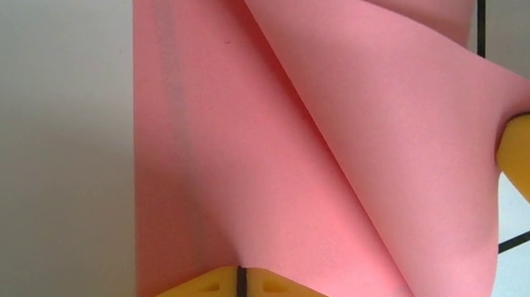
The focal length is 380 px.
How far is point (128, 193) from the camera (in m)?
0.08
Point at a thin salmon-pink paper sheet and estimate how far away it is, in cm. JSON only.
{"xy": [321, 119], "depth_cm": 8.8}
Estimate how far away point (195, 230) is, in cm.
8.9
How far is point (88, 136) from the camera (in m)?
0.08
